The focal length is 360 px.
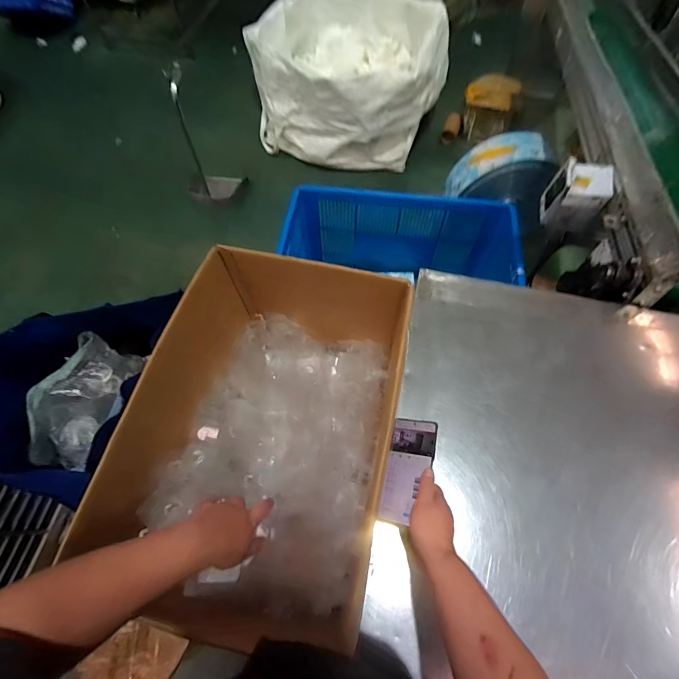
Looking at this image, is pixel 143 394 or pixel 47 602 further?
pixel 143 394

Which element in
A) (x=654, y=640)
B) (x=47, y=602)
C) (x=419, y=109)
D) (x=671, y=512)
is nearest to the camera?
(x=47, y=602)

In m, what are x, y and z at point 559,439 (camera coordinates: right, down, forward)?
(0.367, 0.166, 0.606)

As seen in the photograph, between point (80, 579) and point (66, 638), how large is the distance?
0.04 metres

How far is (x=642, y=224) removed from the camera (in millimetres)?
762

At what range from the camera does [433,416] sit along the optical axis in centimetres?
62.8

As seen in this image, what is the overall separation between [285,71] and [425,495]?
2.14 m

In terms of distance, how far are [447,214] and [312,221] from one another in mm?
527

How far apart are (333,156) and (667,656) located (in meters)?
2.18

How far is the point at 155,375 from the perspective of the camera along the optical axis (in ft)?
1.90

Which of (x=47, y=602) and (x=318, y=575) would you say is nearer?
(x=47, y=602)

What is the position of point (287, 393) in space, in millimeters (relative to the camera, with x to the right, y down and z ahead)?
(-120, 124, 832)

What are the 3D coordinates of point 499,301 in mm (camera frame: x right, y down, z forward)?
(335, -80, 760)

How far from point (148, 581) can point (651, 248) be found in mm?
982

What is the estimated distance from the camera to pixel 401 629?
19.90 inches

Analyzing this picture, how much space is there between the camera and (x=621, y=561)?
0.53 m

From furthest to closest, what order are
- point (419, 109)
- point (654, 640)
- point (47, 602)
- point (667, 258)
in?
point (419, 109), point (667, 258), point (654, 640), point (47, 602)

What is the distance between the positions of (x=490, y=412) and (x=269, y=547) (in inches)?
16.51

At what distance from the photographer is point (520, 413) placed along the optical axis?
0.62m

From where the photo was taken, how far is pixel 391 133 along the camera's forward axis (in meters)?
1.94

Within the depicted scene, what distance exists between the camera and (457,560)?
0.43 meters

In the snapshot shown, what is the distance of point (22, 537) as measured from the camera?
0.75m
